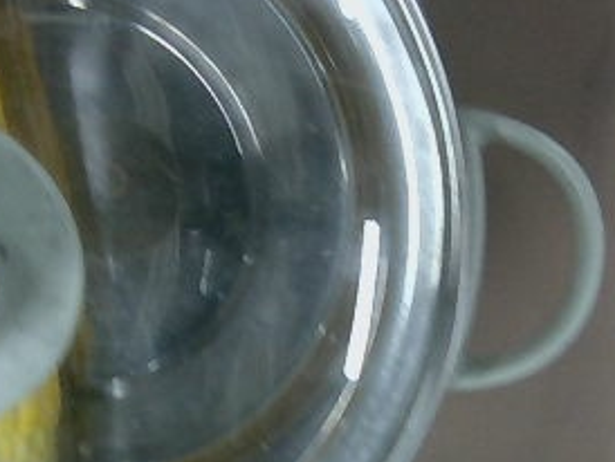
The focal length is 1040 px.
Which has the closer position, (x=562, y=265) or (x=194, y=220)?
(x=194, y=220)

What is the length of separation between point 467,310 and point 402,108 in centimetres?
5.1

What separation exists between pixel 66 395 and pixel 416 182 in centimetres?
14.5

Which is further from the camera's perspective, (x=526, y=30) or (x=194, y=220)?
(x=526, y=30)

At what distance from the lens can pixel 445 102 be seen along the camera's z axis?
24.6cm

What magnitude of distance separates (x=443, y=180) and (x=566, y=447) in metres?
0.185

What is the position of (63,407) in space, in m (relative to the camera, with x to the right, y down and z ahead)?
(-0.077, 0.056, 0.328)

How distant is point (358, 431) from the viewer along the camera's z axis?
263mm

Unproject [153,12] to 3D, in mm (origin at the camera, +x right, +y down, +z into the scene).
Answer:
(-46, -65, 320)

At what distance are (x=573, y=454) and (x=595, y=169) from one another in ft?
0.357

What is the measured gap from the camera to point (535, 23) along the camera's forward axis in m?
0.372

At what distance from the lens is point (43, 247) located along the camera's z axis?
22.4cm

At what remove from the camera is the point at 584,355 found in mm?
388

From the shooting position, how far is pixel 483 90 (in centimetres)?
37.5

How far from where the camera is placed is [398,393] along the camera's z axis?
0.257 metres

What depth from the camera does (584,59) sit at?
37.3cm

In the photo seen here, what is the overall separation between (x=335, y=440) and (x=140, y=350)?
0.099m

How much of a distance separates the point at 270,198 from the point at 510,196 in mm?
102

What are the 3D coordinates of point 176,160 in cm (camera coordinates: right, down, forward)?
(-4.2, -2.2, 33.7)

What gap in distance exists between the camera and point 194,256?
34.1 cm
